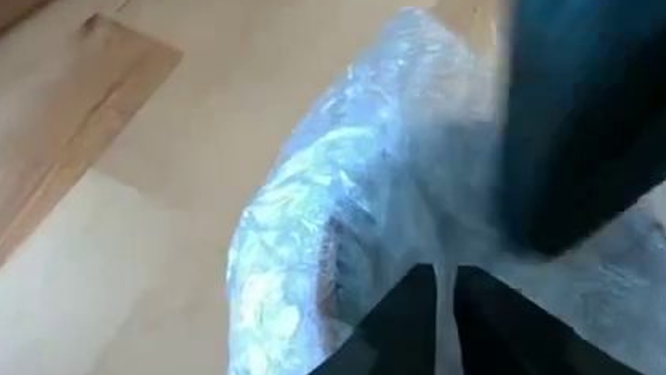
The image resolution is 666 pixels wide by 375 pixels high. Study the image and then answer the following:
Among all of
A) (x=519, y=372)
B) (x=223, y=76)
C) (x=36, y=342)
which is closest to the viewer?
(x=519, y=372)

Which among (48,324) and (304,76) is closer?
(48,324)

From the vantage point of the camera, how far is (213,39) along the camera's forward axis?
215mm

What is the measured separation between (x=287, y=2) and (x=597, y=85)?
0.582ft

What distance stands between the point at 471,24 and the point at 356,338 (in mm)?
199

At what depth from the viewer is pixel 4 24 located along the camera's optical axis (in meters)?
0.210

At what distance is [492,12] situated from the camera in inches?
9.46

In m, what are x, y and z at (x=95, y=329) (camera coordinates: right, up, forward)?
(-0.070, -0.043, 0.163)

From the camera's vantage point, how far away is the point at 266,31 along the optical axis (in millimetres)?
220

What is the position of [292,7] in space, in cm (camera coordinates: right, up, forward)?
(-1.7, 7.7, 22.7)

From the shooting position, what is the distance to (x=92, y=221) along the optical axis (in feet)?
0.582

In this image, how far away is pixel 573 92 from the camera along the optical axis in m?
0.076

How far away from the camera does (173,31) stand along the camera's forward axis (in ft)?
0.704

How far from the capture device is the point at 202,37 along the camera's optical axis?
0.705 feet

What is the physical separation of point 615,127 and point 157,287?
0.466 ft

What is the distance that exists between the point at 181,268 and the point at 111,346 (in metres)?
0.030

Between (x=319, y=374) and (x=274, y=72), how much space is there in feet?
0.540

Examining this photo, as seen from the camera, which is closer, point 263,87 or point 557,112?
point 557,112

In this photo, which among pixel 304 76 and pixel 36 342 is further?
pixel 304 76

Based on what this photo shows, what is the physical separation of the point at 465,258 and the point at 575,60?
66 mm

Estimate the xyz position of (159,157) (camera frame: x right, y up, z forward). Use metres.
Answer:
(-0.060, 0.010, 0.190)

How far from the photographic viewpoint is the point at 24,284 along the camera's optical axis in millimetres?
167

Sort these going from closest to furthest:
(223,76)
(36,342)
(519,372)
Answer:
(519,372)
(36,342)
(223,76)
